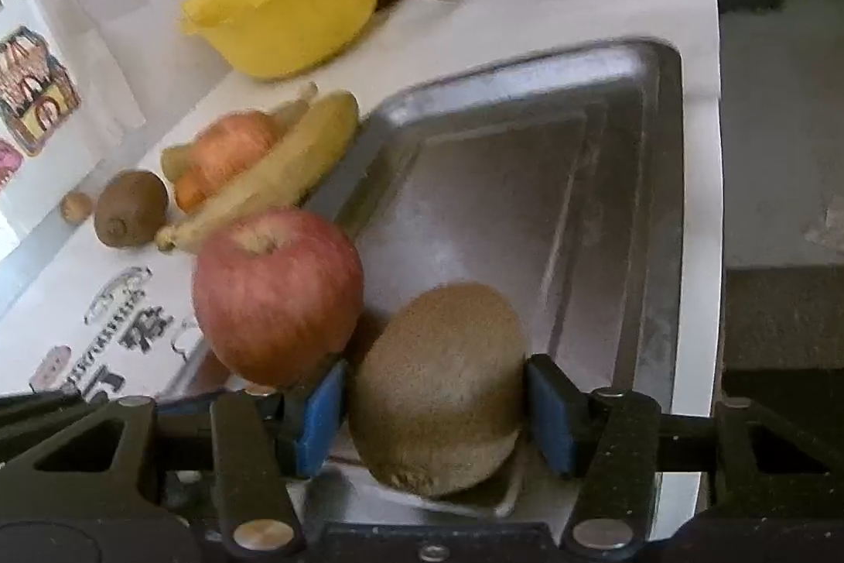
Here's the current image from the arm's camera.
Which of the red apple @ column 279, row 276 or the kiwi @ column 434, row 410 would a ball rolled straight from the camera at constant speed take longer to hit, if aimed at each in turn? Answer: The red apple
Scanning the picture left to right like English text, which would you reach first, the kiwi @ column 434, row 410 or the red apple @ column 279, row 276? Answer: The red apple
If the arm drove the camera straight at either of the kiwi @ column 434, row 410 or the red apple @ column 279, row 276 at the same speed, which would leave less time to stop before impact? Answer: The kiwi
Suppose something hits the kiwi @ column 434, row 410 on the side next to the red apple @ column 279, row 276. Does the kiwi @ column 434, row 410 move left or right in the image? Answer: Right
